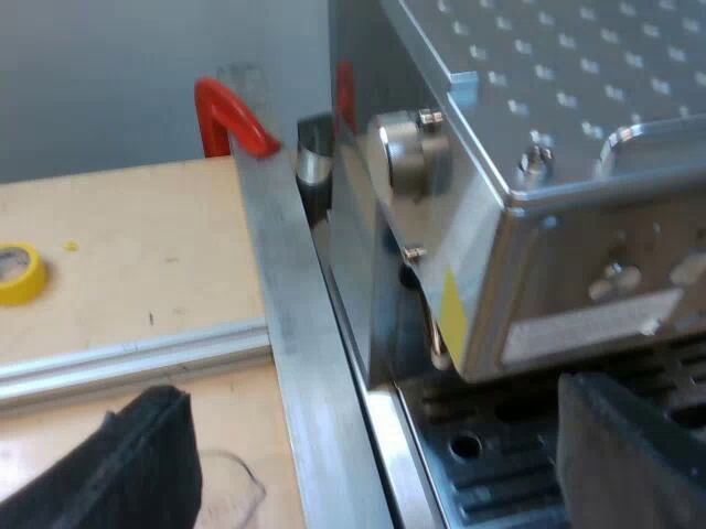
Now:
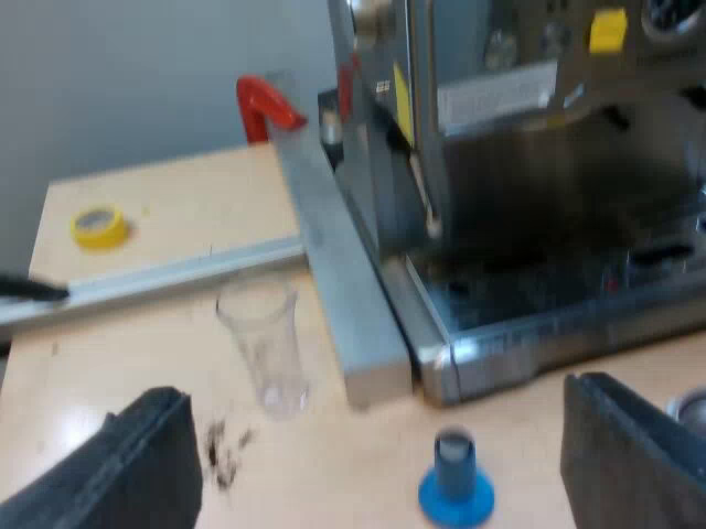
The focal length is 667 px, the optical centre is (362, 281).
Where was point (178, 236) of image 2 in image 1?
[111, 290]
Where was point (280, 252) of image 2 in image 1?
[241, 342]
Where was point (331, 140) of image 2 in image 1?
[310, 178]
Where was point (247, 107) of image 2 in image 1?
[207, 114]
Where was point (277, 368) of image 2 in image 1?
out of view
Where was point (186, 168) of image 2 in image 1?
[127, 186]
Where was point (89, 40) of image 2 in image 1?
out of view
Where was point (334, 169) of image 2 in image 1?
[311, 225]
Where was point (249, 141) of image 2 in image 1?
[206, 153]
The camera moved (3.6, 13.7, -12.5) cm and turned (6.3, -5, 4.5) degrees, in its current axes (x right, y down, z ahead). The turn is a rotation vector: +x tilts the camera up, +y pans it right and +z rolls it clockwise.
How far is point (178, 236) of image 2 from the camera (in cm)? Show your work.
Same point in image 1: (111, 290)
Lens distortion: small
Corrected for the turn = (111, 290) rotated by (-6.3, 5, -4.5) degrees = (178, 380)
Disparity in y = 380 − 236 = 144 px
Pixels from centre = 380 − 281 = 99 px
Depth = (focal length × move down − pixels from centre × move ahead) ÷ disparity = (667 × 13.7 − 99 × (-12.5)) ÷ 144 = (9137.9 − (-1237.5)) ÷ 144 = 10375.4 ÷ 144 = 72.1 cm
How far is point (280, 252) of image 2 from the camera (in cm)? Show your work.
Same point in image 1: (241, 342)
Lens distortion: small
Corrected for the turn = (241, 342) rotated by (-6.3, 5, -4.5) degrees = (307, 423)
Disparity in y = 423 − 252 = 171 px
Pixels from centre = 423 − 281 = 142 px
Depth = (focal length × move down − pixels from centre × move ahead) ÷ disparity = (667 × 13.7 − 142 × (-12.5)) ÷ 171 = (9137.9 − (-1775)) ÷ 171 = 10912.9 ÷ 171 = 63.8 cm
